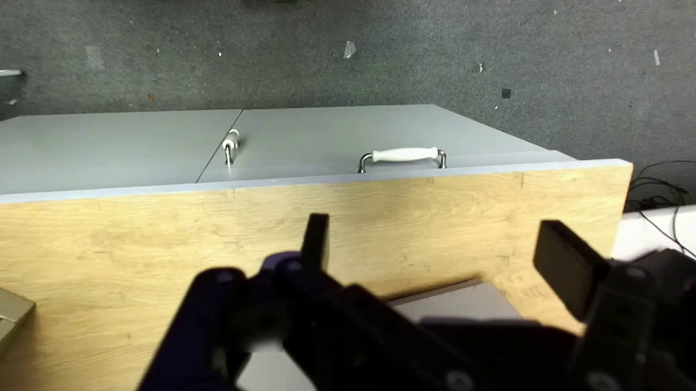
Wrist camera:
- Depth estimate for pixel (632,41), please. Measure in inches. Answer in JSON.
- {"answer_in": 52.4}
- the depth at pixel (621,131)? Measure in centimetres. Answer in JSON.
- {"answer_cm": 144.9}
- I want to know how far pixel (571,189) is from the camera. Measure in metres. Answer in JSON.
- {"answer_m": 0.544}
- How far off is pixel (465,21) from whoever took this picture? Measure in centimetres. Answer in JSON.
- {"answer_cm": 121.2}
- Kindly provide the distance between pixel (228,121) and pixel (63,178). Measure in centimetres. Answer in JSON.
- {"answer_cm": 45.0}
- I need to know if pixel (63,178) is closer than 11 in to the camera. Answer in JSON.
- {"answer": false}
